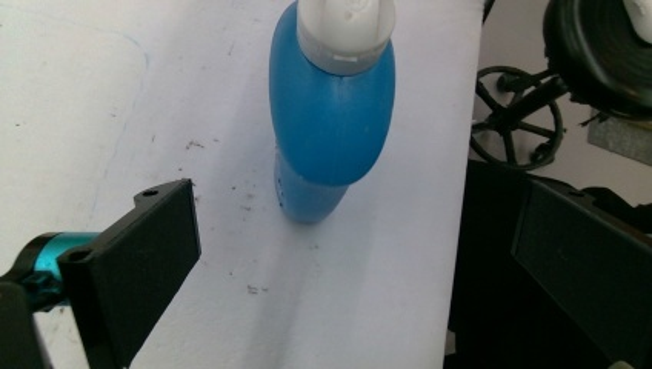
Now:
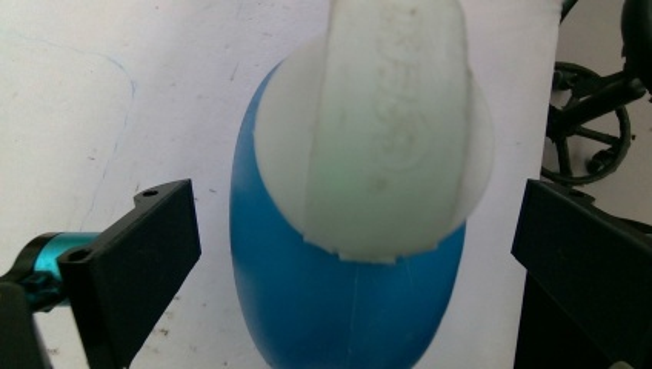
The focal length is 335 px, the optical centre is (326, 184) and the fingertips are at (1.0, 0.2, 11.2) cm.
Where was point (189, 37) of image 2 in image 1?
[193, 21]
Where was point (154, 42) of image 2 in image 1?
[164, 23]
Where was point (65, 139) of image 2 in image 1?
[89, 99]
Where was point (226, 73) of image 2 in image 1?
[225, 49]
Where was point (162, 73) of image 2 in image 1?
[171, 48]
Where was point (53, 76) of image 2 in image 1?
[77, 48]
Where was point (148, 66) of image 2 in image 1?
[159, 43]
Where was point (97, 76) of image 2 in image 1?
[115, 49]
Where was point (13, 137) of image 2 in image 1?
[44, 97]
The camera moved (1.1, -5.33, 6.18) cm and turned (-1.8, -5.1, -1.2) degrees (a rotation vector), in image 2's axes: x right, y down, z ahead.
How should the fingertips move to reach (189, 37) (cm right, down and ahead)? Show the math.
In image 1: (193, 21)
Lens distortion: small
Corrected for the turn = (193, 21) rotated by (1.8, 5.1, 1.2) degrees = (228, 11)
Parallax in x = 228 − 189 = 39 px
Pixels from centre = 228 − 326 = -98 px
Depth = (focal length × move right − pixels from centre × move ahead) / parallax = (335 × 1.1 − (-98) × 6.18) / 39 = (368.5 − (-605.64)) / 39 = 974.14 / 39 = 25.0 cm
Right of the camera ≈ -10.3 cm
Down from the camera ≈ -11.1 cm
Offset = (right, down, depth) − fingertips = (-10.3, -11.1, 25.0) − (1.0, 0.2, 11.2) = (-11.3, -11.3, 13.8) cm
Would closing now pinch that exact spot? no
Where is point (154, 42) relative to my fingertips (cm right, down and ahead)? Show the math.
In image 1: (164, 23)
Lens distortion: small
Corrected for the turn = (164, 23) rotated by (1.8, 5.1, 1.2) degrees = (201, 13)
Parallax in x = 201 − 154 = 47 px
Pixels from centre = 201 − 326 = -125 px
Depth = (focal length × move right − pixels from centre × move ahead) / parallax = (335 × 1.1 − (-125) × 6.18) / 47 = (368.5 − (-772.5)) / 47 = 1141 / 47 = 24.3 cm
Right of the camera ≈ -12.6 cm
Down from the camera ≈ -10.4 cm
Offset = (right, down, depth) − fingertips = (-12.6, -10.4, 24.3) − (1.0, 0.2, 11.2) = (-13.6, -10.6, 13.1) cm
Would closing now pinch that exact spot? no
